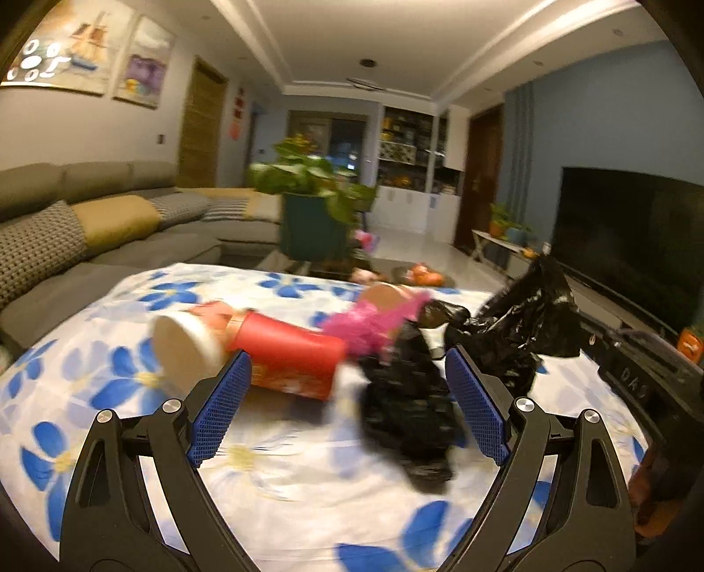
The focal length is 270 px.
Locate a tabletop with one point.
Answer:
[282,519]

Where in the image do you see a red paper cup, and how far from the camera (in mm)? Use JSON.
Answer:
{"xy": [291, 361], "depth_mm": 178}

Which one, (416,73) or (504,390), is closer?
(504,390)

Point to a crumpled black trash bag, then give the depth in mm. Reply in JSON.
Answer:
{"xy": [405, 418], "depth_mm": 162}

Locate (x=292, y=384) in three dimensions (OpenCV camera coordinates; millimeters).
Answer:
(-41, 73, 179)

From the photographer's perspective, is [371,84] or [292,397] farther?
[371,84]

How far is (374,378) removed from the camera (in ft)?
0.614

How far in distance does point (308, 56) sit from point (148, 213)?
327.7cm

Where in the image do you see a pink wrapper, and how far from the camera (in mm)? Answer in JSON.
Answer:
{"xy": [370, 326], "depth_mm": 262}

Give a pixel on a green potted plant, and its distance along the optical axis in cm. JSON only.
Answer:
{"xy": [308, 207], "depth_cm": 55.6}

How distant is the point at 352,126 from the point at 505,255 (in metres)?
3.573

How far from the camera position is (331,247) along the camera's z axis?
61.1 centimetres

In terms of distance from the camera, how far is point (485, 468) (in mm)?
145

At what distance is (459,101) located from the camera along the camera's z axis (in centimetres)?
336.7

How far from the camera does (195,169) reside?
8.341 feet

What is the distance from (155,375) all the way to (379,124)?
5158 mm

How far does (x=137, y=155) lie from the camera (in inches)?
58.48

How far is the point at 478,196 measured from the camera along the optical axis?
11.812 ft

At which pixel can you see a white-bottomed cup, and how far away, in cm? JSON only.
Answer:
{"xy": [189, 352], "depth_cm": 15.7}

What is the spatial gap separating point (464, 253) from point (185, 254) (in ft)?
11.724

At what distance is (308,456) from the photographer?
0.504ft

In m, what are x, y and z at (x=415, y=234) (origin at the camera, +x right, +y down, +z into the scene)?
(1.190, -0.859, 4.743)

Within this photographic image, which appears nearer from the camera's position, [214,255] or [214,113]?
[214,255]
